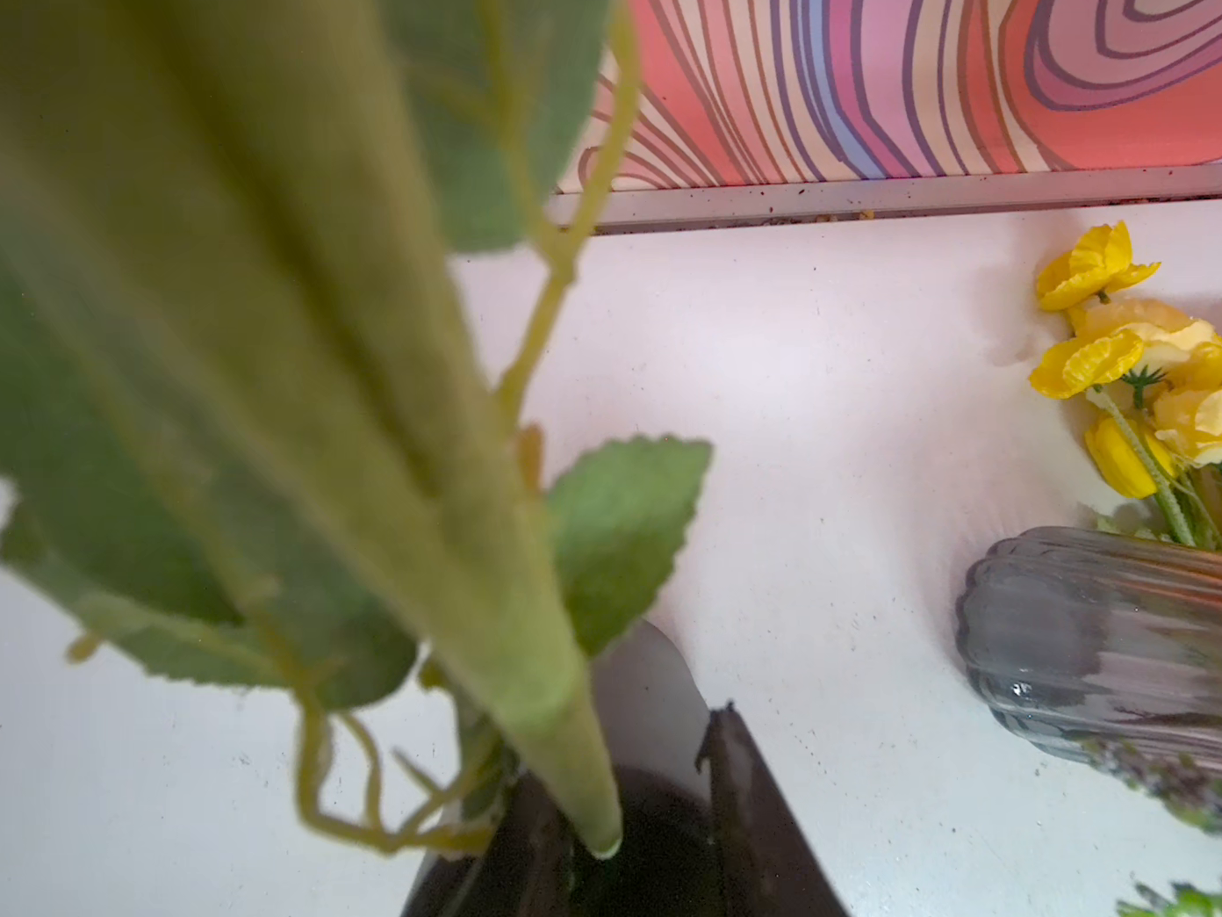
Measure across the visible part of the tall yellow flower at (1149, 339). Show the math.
Physical size ≈ 3.4 cm
Edge pixels: (1136, 368), (1166, 305)
Size in the image = √((1166 − 1136)² + (368 − 305)²) = 70 px
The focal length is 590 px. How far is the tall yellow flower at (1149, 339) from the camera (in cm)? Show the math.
Depth = focal length × physical size ÷ size in the image = 590 × 3.4 ÷ 70 = 28.7 cm
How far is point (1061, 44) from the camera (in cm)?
31.0
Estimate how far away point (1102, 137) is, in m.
0.38
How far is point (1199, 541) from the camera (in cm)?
31.9
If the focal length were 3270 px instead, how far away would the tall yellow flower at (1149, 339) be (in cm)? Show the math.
Depth = focal length × physical size ÷ size in the image = 3270 × 3.4 ÷ 70 = 158.8 cm
